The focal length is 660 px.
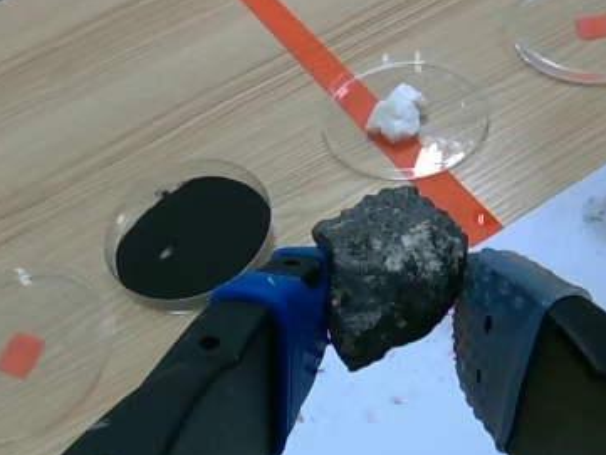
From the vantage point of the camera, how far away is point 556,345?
0.10m

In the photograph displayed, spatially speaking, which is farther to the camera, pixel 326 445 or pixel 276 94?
pixel 276 94

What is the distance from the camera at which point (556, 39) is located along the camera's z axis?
388 millimetres

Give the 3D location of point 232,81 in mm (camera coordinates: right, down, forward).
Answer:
(-43, -89, 412)

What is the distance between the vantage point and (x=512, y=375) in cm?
11.5

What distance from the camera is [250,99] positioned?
1.314ft

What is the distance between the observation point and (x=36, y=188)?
38.5 centimetres

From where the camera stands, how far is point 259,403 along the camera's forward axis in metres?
0.11

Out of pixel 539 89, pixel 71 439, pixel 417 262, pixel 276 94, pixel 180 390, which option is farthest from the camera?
pixel 276 94

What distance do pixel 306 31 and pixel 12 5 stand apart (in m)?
0.23

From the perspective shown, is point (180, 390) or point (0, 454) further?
point (0, 454)

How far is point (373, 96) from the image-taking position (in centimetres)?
38.3

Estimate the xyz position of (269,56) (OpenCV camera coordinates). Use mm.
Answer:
(-21, -106, 421)

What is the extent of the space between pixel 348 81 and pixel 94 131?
0.15 m

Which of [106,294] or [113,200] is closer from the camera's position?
[106,294]

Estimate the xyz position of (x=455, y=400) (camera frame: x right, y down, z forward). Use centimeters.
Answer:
(6.4, 7.2, 27.0)

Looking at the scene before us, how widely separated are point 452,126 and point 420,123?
0.02 metres

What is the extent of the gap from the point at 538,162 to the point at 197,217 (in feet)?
0.58

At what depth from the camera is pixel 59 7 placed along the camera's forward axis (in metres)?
0.49

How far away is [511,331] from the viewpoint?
0.377ft

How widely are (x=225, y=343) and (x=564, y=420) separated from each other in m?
0.06

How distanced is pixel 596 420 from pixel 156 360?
0.24 m

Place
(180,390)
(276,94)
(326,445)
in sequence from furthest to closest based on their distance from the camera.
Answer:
(276,94) → (326,445) → (180,390)
